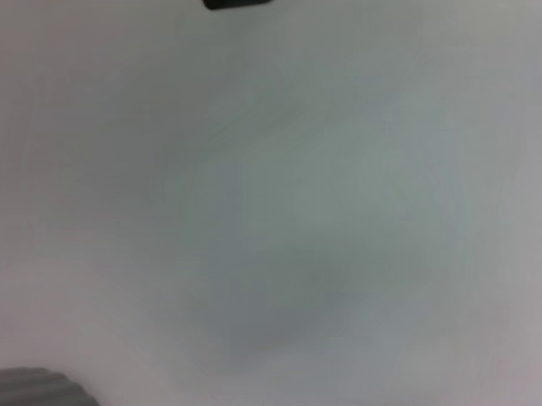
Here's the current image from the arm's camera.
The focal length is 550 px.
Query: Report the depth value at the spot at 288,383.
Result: 220 millimeters.
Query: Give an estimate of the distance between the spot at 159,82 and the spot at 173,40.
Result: 21 millimeters.
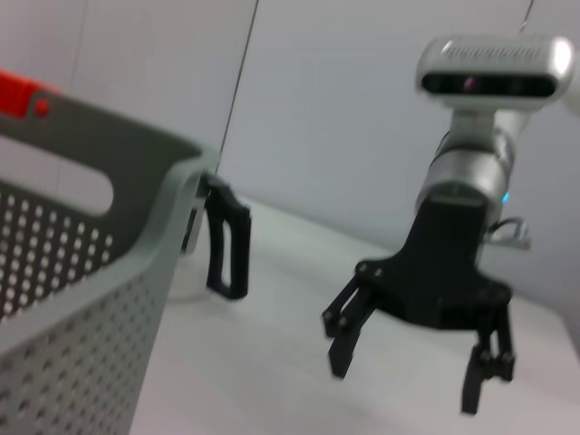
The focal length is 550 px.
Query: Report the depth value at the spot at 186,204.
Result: 256 millimeters.
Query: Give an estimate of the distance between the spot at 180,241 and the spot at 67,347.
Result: 95 millimeters.
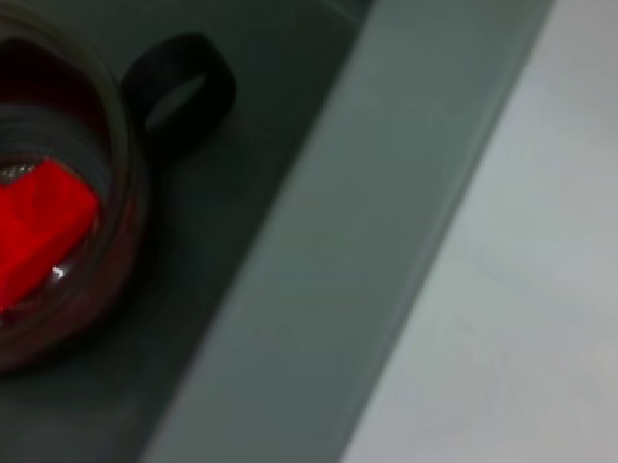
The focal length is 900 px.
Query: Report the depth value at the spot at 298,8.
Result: 228 millimeters.
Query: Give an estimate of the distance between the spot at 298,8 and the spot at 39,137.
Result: 73 millimeters.
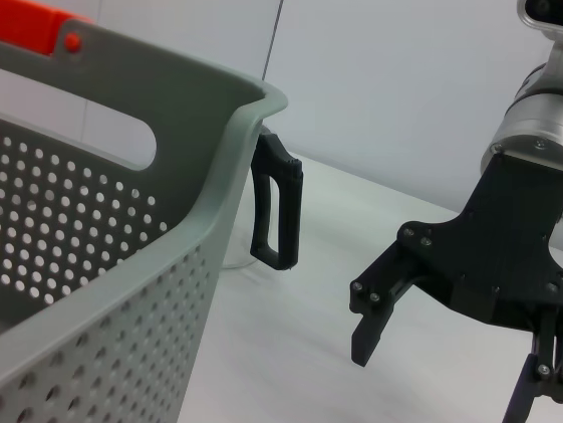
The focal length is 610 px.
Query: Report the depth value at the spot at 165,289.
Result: 203 millimeters.
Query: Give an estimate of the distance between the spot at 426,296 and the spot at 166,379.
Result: 368 millimeters.
